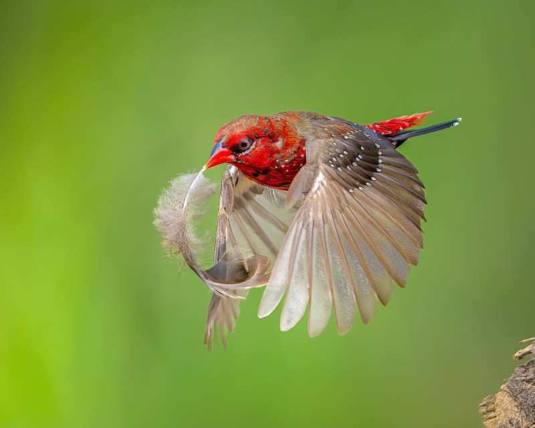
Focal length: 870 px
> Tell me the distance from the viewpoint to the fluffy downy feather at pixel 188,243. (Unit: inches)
I'd estimate 10.5 inches.
